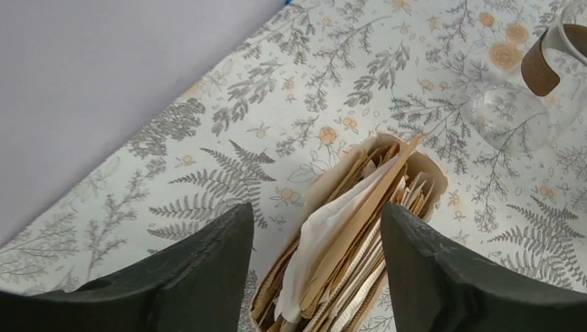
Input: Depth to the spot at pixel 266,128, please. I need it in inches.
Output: roughly 15.4 in
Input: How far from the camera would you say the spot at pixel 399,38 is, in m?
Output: roughly 0.436 m
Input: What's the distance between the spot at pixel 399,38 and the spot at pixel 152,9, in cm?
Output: roughly 26.2 cm
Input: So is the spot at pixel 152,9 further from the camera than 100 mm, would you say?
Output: yes
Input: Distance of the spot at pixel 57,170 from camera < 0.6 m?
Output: yes
